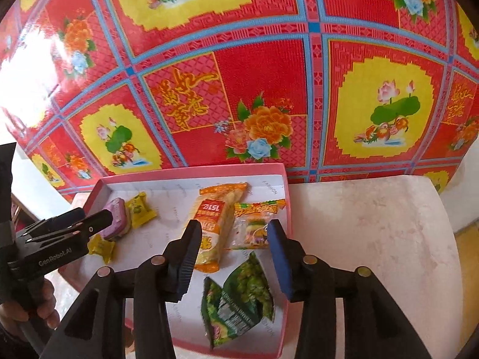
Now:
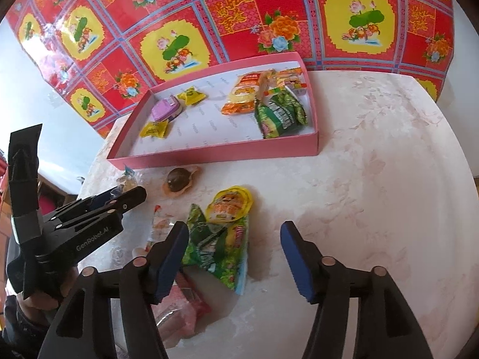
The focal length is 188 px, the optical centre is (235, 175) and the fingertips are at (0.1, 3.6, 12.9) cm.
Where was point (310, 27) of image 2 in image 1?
[309, 125]
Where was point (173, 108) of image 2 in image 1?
[119, 227]
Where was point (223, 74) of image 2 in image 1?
[181, 181]
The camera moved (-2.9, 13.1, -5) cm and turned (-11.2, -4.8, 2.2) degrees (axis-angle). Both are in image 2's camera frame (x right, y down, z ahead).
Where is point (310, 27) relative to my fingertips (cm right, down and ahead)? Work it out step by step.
Same point in image 1: (309, 125)
Lens distortion: too large to triangulate
Estimated depth ≈ 18.4 cm
Right of the camera ≈ 10.4 cm
Down from the camera ≈ -20.6 cm
Offset = (right, down, depth) - fingertips = (10.4, -20.6, 18.4) - (0.1, 3.6, 12.9) = (10.3, -24.2, 5.5) cm
Would the fingertips close on that exact spot? no
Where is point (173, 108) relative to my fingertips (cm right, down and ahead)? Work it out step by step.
Same point in image 1: (119, 227)
Lens distortion: too large to triangulate
Estimated depth ≈ 26.0 cm
Right of the camera ≈ -9.4 cm
Down from the camera ≈ -10.2 cm
Offset = (right, down, depth) - fingertips = (-9.4, -10.2, 26.0) - (0.1, 3.6, 12.9) = (-9.5, -13.8, 13.1) cm
Would the fingertips close on that exact spot? no
